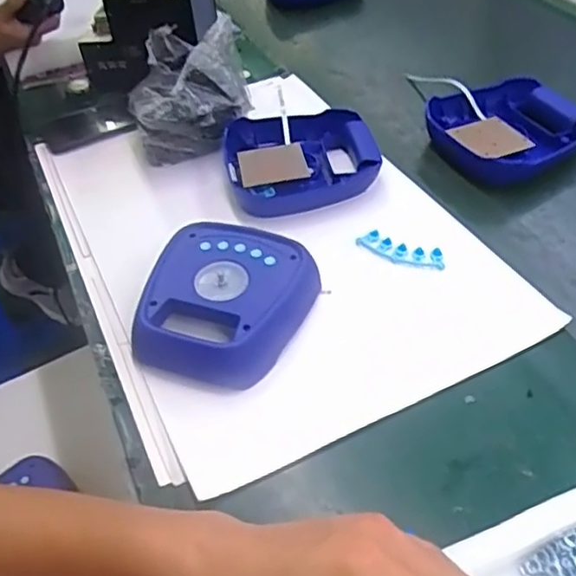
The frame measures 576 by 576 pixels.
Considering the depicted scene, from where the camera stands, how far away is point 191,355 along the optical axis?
1.868ft

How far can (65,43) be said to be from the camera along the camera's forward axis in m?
0.988

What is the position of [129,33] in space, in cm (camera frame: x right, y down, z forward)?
(-22.6, -36.3, 88.7)

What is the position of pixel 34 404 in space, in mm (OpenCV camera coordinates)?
(-449, 207, 1108)

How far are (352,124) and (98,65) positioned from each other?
0.426 metres

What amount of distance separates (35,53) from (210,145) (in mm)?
425

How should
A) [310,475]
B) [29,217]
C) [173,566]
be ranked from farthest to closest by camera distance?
[29,217] → [310,475] → [173,566]

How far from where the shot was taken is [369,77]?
1251 millimetres

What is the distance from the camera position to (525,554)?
1.432ft

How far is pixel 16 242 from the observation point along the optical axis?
1396 mm

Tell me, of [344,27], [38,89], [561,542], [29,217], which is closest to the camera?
[561,542]

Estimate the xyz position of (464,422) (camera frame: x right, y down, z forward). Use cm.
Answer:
(14.8, 11.2, 54.0)

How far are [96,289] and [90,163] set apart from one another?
0.249 m

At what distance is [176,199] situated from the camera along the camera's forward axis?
823mm

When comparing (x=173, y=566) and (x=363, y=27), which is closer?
(x=173, y=566)

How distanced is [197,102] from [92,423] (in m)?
0.644

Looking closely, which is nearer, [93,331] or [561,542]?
[561,542]

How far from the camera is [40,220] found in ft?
4.322

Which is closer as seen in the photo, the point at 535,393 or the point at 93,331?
the point at 535,393

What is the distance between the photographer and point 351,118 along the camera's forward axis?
776 mm

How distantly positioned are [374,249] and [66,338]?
923 millimetres

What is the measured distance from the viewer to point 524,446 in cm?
52.3

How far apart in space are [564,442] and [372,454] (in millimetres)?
154
